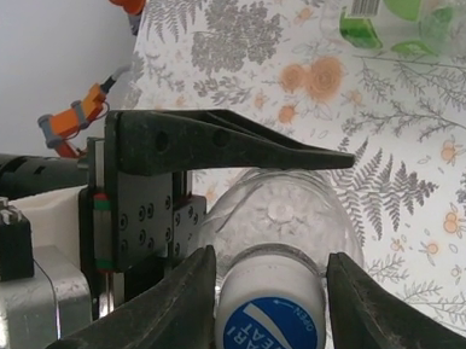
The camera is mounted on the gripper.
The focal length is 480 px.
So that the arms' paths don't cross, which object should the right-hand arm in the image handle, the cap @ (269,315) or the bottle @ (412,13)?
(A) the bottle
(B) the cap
A
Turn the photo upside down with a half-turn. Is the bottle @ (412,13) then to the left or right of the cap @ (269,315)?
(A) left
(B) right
A
